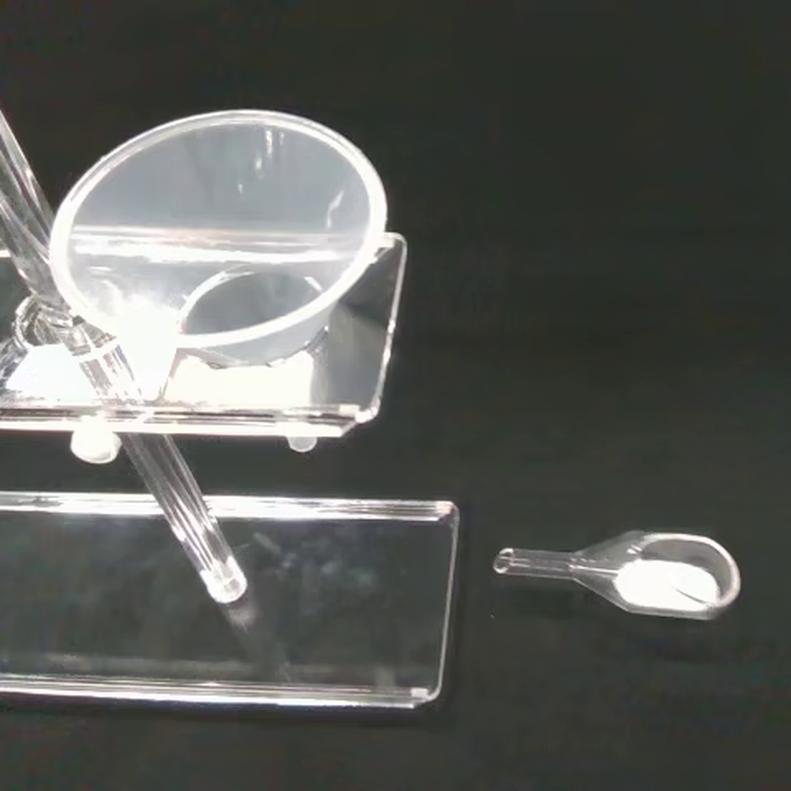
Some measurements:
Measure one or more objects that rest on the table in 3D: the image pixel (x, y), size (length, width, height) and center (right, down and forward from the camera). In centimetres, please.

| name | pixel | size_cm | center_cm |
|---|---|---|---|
| clear glass scoop | [645, 572] | [10.5, 3.0, 1.9] | [9.6, 7.8, 43.4] |

